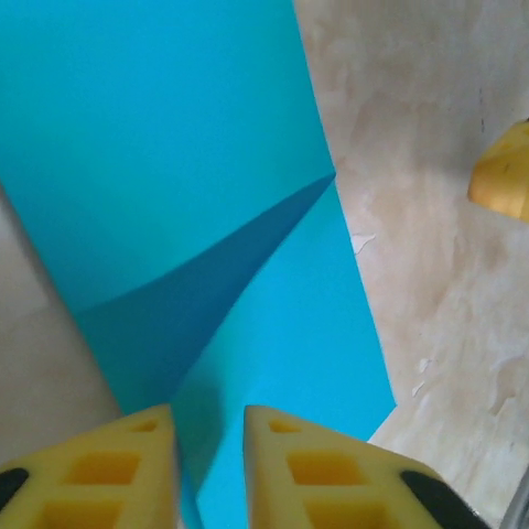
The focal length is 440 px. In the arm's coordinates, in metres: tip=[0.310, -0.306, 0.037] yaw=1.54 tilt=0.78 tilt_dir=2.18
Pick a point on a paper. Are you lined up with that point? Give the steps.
Paper: at (149, 135)
Where the gripper would land if it went straight down: (165, 402)
Offset right in the picture ≈ -0.005 m
Offset up in the picture ≈ 0.066 m
Picture right, in the arm's axes = (cos(yaw), sin(yaw)) = (cos(1.54), sin(1.54)) = (0.031, 1.000)
Picture up, in the arm's axes = (-sin(yaw), cos(yaw)) = (-1.000, 0.031)
Move = offset right * picture right + offset up * picture up = -0.005 * (0.031, 1.000) + 0.066 * (-1.000, 0.031) = (-0.066, -0.003) m
Goal = tip + move = (0.310, -0.306) + (-0.066, -0.003) = (0.244, -0.309) m
Distance to move = sqrt((-0.066)^2 + (-0.003)^2) = 0.066 m
Lined up (within 0.02 m)? 0.066 >= 0.02, so no
